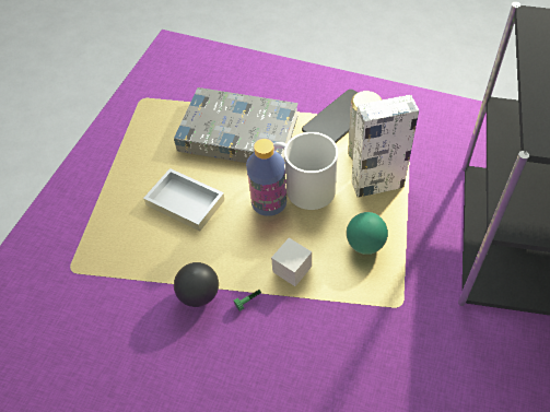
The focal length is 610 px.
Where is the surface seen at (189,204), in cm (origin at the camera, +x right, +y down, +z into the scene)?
(-14.4, -0.2, 106.3)

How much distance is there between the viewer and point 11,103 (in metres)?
2.286

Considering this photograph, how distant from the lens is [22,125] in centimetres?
222.0

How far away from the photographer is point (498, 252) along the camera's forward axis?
96.7 centimetres

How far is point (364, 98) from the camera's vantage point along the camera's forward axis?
39.82 inches

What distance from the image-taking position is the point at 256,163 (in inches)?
37.77

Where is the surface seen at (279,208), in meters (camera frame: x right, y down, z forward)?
(0.008, 0.003, 1.037)

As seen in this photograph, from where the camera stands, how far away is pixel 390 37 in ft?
7.953

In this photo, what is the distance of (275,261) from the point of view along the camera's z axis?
0.946m

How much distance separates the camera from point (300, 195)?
102.3 centimetres

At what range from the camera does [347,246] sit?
39.43 inches

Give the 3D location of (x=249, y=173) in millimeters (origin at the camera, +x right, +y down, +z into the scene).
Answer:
(-39, -52, 972)
